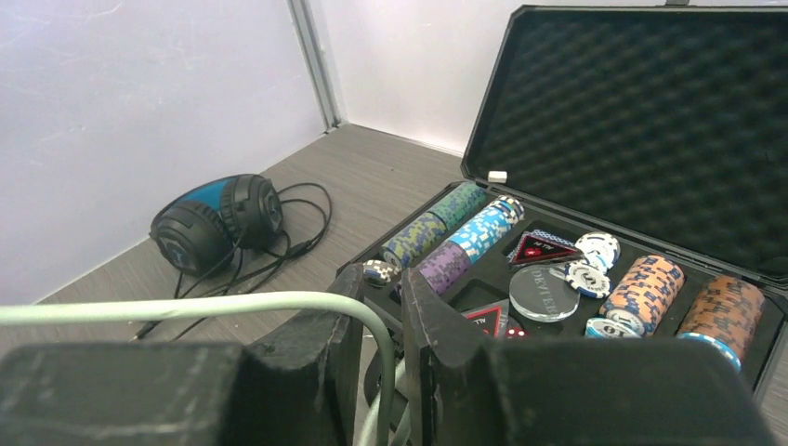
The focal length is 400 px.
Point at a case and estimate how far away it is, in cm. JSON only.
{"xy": [630, 127], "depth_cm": 40.2}
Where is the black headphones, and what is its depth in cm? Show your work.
Position in the image: (222, 217)
Edges: (161, 251), (278, 196)
Size in the image = √((278 − 161)² + (251 − 196)²) = 129 px
Physical size ≈ 16.1 cm
Depth = focal length × physical size ÷ size in the image = 400 × 16.1 ÷ 129 = 49.9 cm
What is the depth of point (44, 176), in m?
0.588
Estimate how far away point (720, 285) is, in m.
0.311
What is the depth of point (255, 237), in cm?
51.5
